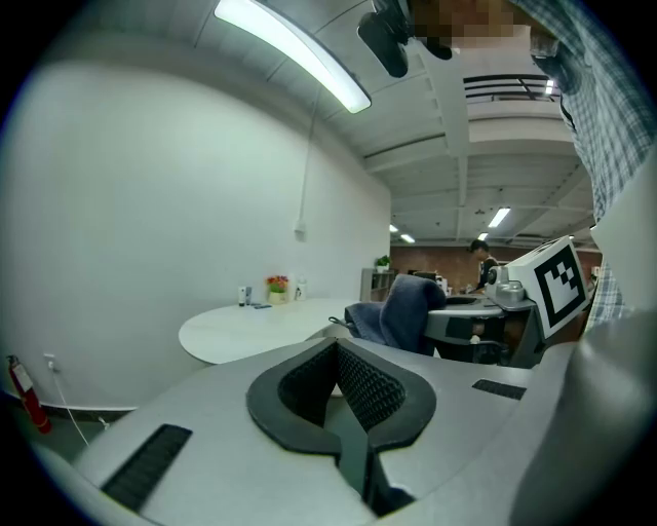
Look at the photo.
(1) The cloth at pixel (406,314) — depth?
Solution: 129 mm
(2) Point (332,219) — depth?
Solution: 1588 mm
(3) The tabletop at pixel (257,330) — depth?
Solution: 597 mm
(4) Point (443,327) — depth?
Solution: 118 mm
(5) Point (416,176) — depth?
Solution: 2441 mm
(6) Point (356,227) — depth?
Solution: 1963 mm
